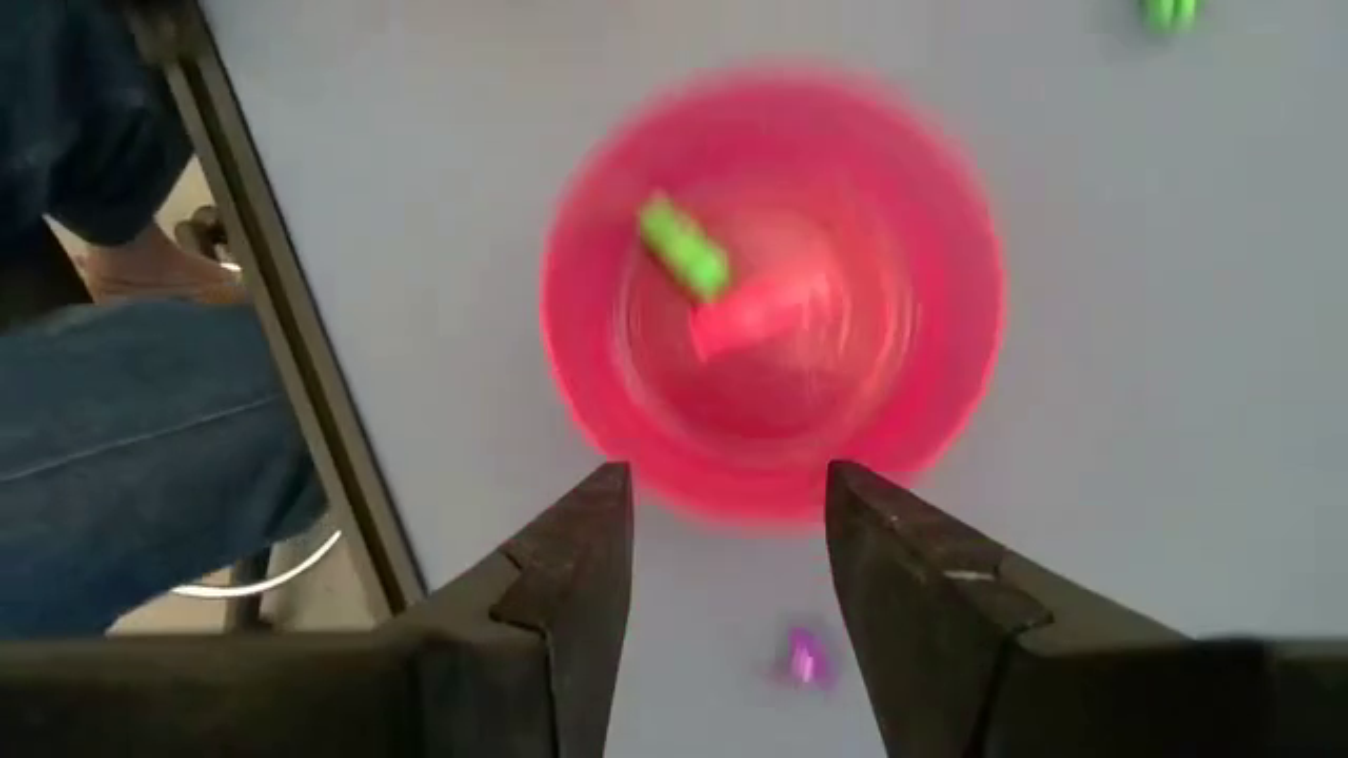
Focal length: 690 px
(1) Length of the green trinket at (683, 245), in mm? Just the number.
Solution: 35
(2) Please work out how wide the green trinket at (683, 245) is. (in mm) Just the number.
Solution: 16
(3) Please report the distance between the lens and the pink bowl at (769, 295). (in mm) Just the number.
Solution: 215
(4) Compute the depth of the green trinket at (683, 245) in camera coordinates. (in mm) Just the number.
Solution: 203
